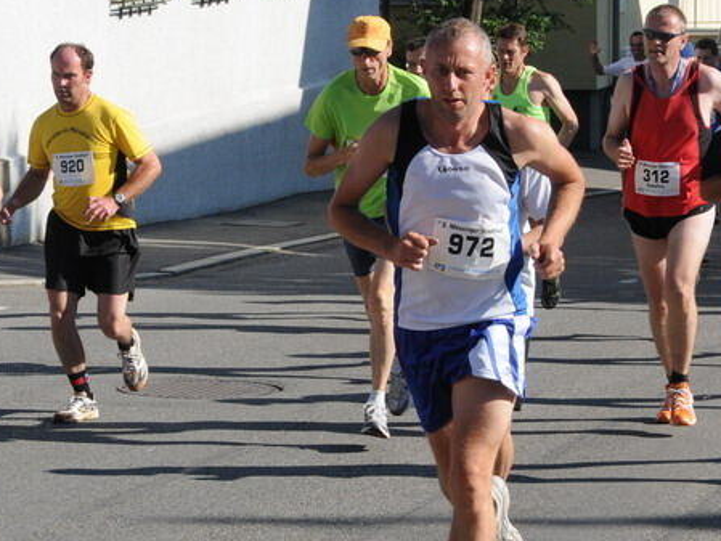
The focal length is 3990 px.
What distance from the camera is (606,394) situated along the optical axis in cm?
2111

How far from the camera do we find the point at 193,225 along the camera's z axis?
37.5m

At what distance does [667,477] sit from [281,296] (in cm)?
1164

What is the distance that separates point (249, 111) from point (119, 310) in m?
22.2

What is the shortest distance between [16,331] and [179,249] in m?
8.75

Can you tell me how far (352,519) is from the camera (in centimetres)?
1554

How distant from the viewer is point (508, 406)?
38.2 feet

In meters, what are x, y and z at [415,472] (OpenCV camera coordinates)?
(0.23, 0.87, 17.16)

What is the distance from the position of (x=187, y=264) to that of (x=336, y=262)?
5.60ft

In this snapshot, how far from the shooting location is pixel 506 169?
39.6 feet

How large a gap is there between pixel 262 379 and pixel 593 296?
746 cm

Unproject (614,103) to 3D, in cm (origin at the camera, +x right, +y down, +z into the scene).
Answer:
(128, -84, 2009)

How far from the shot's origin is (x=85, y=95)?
18978 millimetres

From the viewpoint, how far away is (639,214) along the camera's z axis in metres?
19.4

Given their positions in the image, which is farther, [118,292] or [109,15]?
[109,15]

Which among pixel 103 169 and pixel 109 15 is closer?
pixel 103 169

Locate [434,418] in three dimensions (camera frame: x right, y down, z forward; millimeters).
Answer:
(220, 440, 11902)

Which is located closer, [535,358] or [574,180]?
[574,180]

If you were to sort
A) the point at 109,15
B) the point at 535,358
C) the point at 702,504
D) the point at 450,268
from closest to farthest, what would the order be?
the point at 450,268
the point at 702,504
the point at 535,358
the point at 109,15

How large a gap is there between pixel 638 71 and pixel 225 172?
68.4ft

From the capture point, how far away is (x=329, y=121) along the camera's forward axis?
1837 centimetres

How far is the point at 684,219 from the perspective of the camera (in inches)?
755

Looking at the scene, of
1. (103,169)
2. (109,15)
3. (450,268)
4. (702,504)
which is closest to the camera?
(450,268)
